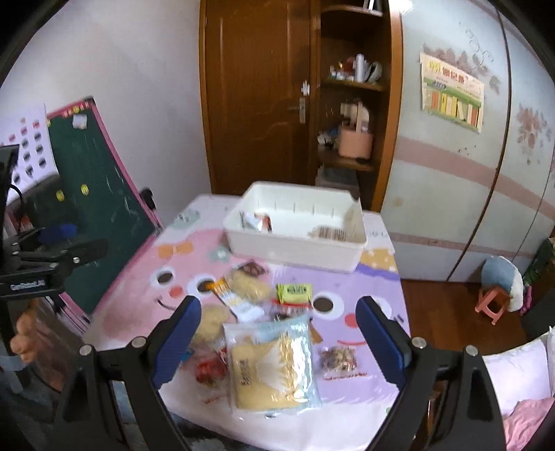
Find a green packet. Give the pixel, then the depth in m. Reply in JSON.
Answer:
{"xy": [293, 293], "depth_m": 0.392}

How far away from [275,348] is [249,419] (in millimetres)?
121

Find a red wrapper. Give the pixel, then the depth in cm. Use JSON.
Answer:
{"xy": [210, 371], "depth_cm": 25.3}

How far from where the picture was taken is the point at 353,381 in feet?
0.864

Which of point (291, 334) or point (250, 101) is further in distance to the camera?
point (250, 101)

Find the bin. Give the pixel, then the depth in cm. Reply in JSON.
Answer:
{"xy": [294, 243], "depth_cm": 42.8}

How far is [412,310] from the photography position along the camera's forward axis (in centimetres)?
106.3

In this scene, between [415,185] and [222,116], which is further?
[222,116]

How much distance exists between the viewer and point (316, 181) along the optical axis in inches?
53.78

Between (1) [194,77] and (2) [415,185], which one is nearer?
(2) [415,185]

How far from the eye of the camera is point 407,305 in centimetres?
109.8

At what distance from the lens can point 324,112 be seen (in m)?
1.280

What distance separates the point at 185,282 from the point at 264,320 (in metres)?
0.198

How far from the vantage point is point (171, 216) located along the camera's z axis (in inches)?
52.53

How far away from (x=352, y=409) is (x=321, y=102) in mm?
1589

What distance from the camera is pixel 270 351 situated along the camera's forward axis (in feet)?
0.875

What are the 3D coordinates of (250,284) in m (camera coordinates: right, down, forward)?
(-0.049, 0.082, 0.370)

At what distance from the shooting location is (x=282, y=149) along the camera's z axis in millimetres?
1524

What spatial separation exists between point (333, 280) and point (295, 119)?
133.9 cm

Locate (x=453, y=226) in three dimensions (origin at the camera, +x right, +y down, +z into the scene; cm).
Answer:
(104.6, -7.3, 94.3)
